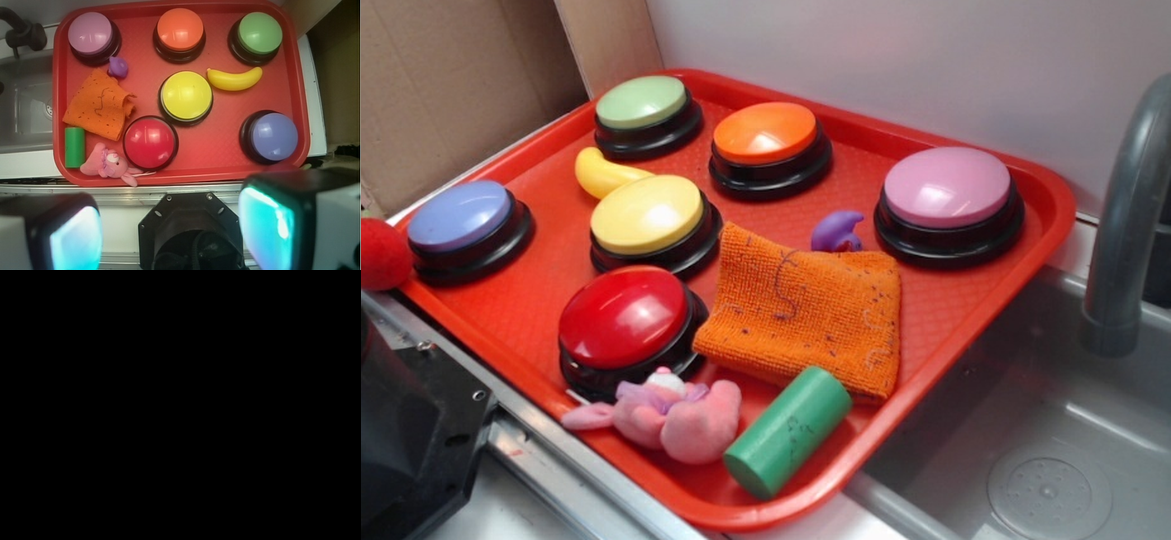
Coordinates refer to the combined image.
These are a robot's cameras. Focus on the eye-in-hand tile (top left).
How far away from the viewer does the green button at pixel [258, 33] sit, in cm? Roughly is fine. 28 cm
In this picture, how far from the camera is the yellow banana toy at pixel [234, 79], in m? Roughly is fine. 0.28 m
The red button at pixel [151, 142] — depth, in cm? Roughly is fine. 27 cm
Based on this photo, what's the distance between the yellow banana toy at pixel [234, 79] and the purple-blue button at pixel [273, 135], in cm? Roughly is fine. 10 cm
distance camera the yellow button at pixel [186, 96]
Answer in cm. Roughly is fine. 27 cm
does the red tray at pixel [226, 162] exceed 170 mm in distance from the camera Yes
